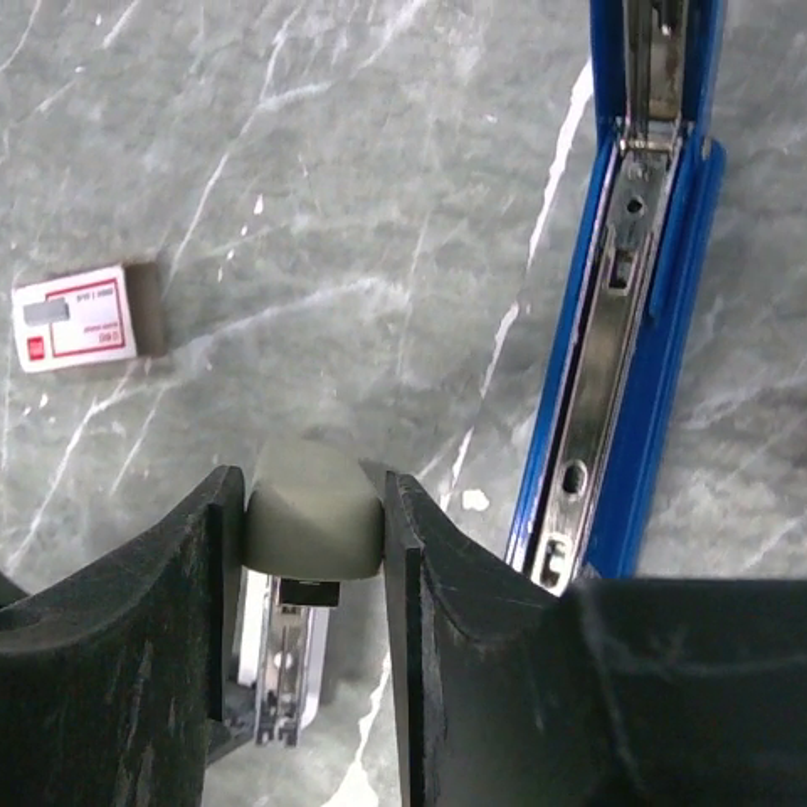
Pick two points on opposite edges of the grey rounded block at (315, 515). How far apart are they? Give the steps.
Physical size ≈ 2.5 cm
Edge pixels: (310, 578), (322, 444)
Size in pixels = √((322 − 310)² + (578 − 444)²) = 135 px
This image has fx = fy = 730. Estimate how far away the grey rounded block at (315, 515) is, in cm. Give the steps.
Distance = focal length × physical size / size in pixels = 730 × 2.5 / 135 = 13.5 cm
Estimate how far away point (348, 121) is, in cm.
24.3
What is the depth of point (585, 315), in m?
0.187
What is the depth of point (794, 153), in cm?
18.4
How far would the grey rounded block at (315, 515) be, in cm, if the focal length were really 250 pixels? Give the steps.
Distance = focal length × physical size / size in pixels = 250 × 2.5 / 135 = 4.6 cm
